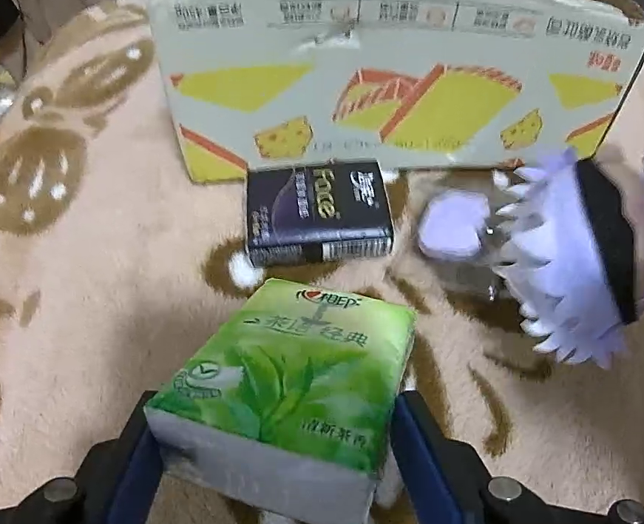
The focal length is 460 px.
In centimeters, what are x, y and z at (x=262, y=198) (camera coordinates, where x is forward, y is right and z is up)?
(20.3, -2.7, 2.9)

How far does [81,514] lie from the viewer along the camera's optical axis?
0.209 feet

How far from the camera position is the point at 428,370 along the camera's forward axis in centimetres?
19.4

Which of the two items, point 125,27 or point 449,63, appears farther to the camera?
point 125,27

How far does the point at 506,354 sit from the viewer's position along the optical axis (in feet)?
0.656

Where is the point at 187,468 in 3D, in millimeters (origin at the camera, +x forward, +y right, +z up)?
(96, -31, -49)

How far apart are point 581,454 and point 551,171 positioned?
0.420 ft

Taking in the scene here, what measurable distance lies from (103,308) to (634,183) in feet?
0.775

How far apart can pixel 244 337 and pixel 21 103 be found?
0.338 m

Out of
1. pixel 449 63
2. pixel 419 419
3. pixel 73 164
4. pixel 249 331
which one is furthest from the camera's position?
pixel 73 164

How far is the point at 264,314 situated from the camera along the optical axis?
126mm

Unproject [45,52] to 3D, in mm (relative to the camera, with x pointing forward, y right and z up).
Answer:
(368, -276, 219)

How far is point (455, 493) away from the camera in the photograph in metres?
0.073

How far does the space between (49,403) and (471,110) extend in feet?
0.804

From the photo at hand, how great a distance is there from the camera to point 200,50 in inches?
6.47

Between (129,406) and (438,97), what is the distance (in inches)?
7.78

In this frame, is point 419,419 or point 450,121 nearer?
point 419,419

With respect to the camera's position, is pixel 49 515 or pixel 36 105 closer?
pixel 49 515

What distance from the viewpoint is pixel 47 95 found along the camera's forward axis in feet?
1.004

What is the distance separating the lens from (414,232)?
0.226 m

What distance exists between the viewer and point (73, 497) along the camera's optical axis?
0.064m

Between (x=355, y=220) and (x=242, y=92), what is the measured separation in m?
0.074

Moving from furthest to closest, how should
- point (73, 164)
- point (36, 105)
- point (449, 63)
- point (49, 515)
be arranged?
point (36, 105) > point (73, 164) > point (449, 63) > point (49, 515)
